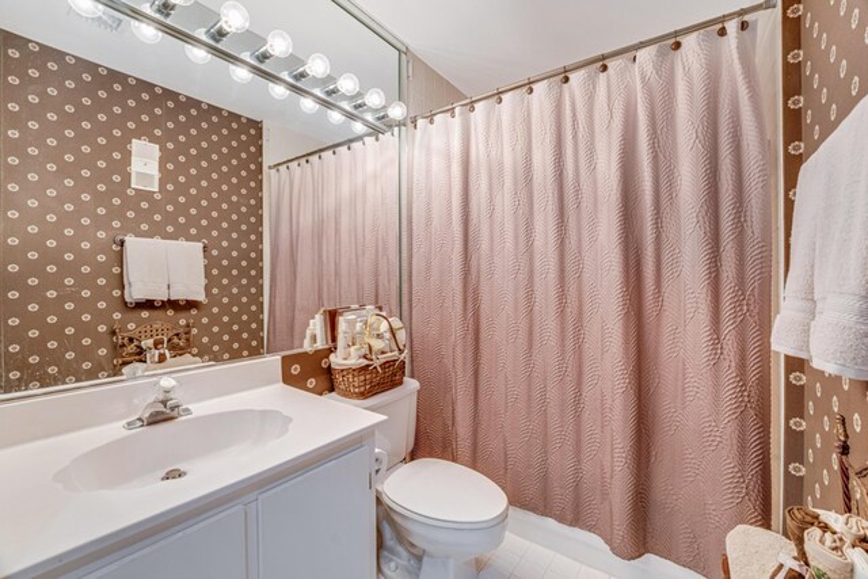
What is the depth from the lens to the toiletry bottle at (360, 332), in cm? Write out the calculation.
Edges: (360, 318), (359, 344)
Real size across the view ≈ 11.1 cm
Size in the image = √((360 - 359)² + (344 - 318)²) = 26 px
Focal length ≈ 360 px
Distance = focal length · real size / size in the image = 360 · 11.1 / 26 = 153.7 cm
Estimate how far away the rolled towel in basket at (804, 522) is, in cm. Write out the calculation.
Edges: (805, 506), (805, 562)
Real size across the view ≈ 9.9 cm
Size in the image = 562 - 506 = 56 px
Distance = focal length · real size / size in the image = 360 · 9.9 / 56 = 63.6 cm
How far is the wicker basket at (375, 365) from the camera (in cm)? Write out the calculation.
Edges: (370, 314), (370, 398)
Real size across the view ≈ 32.6 cm
Size in the image = 398 - 314 = 84 px
Distance = focal length · real size / size in the image = 360 · 32.6 / 84 = 139.7 cm
